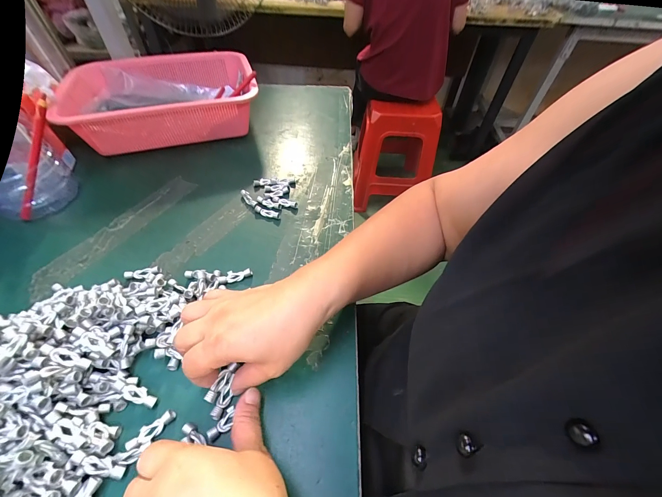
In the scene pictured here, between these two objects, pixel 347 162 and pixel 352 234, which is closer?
pixel 352 234

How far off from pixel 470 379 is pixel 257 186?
14.70 inches

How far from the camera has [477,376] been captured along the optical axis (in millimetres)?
161

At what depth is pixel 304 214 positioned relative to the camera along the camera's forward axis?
409 millimetres

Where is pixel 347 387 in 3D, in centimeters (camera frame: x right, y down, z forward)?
(1.5, 12.8, 26.8)

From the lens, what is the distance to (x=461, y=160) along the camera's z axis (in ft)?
6.164

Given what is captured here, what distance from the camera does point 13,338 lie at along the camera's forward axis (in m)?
0.240

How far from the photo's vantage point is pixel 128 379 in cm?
25.9

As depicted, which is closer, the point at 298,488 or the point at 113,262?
the point at 298,488

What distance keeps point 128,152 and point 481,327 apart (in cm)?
55.8

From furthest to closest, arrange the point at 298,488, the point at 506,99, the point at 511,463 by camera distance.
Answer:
the point at 506,99
the point at 298,488
the point at 511,463

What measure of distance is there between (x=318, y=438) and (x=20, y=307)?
1.128 ft

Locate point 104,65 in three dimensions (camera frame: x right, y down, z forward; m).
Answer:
(-0.400, -0.322, 0.514)

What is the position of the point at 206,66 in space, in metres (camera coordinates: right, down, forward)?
(-0.241, -0.353, 0.566)

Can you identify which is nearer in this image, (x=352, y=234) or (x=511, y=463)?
(x=511, y=463)

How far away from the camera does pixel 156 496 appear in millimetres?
165

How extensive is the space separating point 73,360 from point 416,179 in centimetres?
139.3

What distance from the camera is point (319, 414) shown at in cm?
25.2

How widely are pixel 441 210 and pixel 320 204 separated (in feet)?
0.590

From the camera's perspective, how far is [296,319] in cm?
22.2

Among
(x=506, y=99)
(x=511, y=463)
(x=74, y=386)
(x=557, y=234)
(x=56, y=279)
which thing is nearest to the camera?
(x=511, y=463)

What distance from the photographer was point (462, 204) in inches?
11.36

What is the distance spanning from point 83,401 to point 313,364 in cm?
19.2
